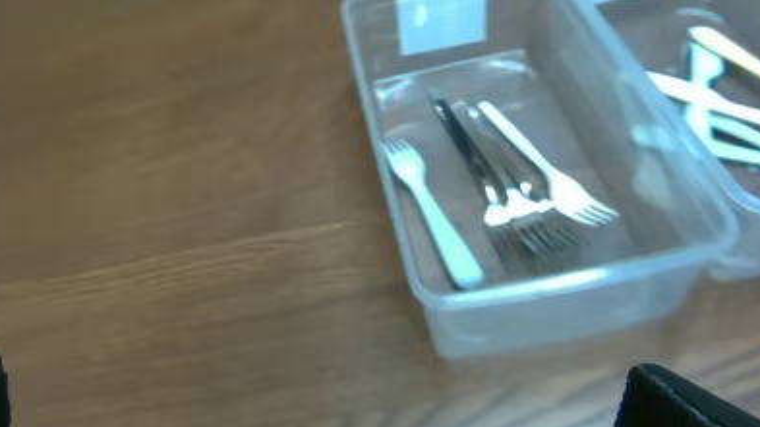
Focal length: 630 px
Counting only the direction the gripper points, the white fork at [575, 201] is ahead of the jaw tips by 0.35 m.
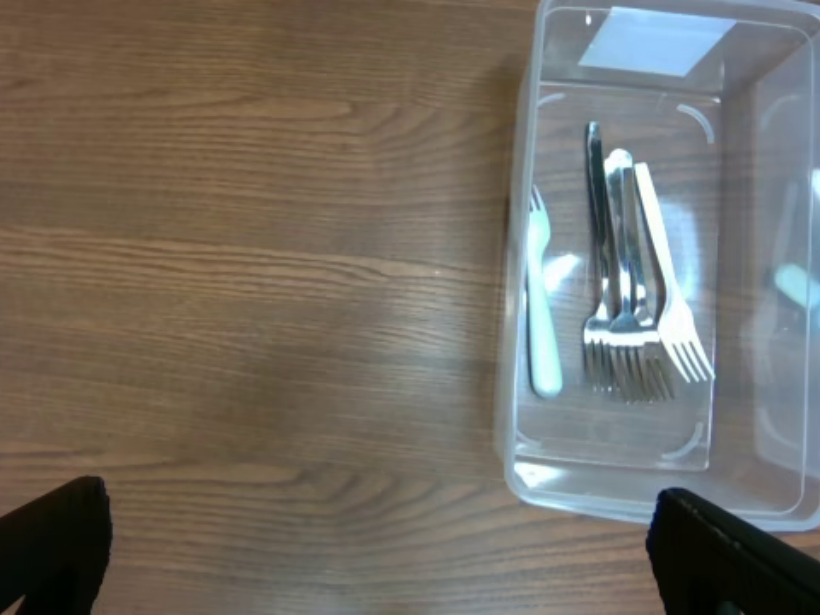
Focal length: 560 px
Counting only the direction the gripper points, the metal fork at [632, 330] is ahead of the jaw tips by 0.29 m.
